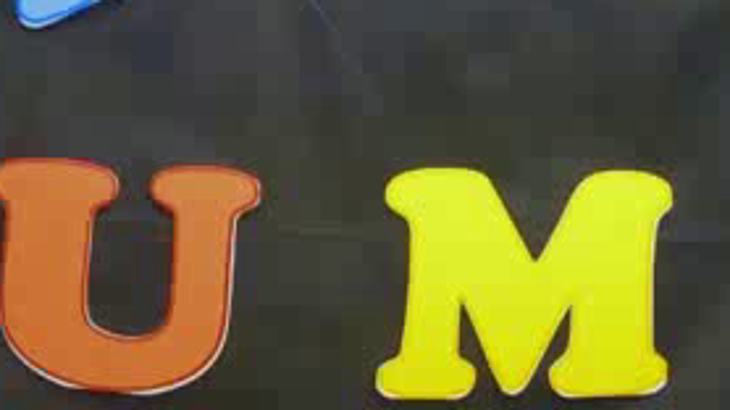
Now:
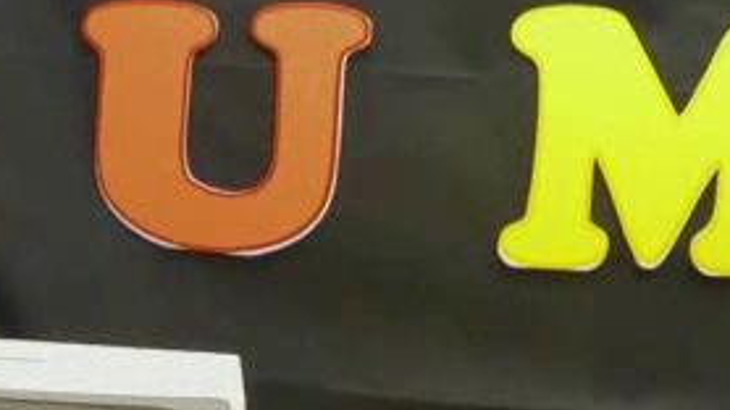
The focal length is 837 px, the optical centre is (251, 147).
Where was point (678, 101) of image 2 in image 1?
[534, 248]
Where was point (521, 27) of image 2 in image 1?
[394, 188]
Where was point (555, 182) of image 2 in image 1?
[425, 324]
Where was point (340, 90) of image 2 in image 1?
[231, 246]
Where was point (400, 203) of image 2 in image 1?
[286, 345]
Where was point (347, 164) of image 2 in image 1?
[238, 312]
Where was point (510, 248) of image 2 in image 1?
[387, 382]
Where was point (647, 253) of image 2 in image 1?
[510, 381]
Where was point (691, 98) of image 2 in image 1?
[546, 246]
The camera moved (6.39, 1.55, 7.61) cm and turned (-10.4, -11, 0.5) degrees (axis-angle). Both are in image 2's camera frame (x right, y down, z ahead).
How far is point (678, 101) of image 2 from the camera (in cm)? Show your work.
Match in image 1: (534, 248)
Lens distortion: too large to triangulate
Depth by eye ~ 73.4 cm
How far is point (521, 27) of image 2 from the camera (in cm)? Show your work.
Match in image 1: (394, 188)
Lens distortion: too large to triangulate
Depth by eye ~ 78.2 cm
